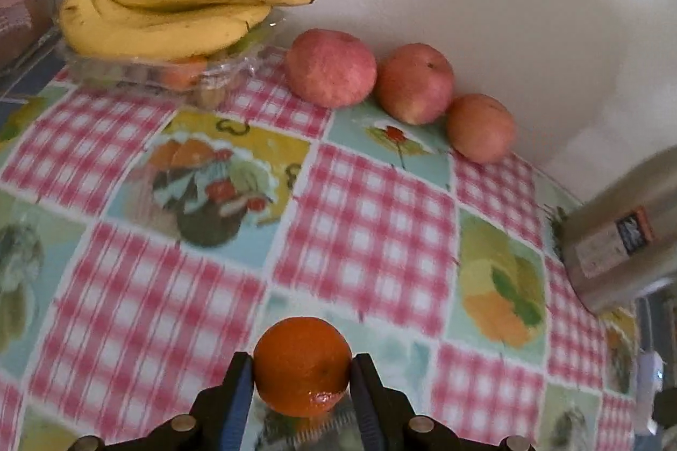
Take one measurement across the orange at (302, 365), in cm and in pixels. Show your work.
Real span ~ 3.6 cm
Edge pixels: (302, 316), (302, 417)
Span in the image = 417 - 316 = 101 px
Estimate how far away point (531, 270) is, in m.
0.252
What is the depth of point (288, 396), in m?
0.105
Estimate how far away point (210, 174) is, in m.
0.218
